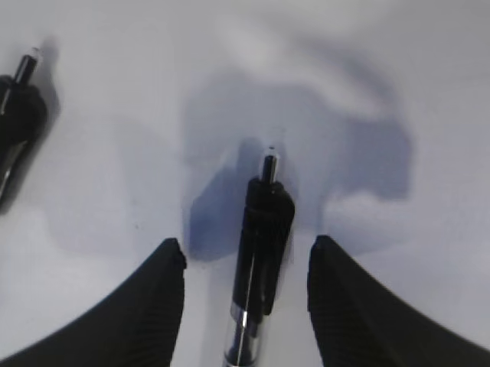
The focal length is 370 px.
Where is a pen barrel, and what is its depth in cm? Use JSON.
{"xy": [260, 253], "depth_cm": 12.1}
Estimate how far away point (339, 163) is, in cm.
12.0
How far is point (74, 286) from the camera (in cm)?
13.7
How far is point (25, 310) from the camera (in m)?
0.14
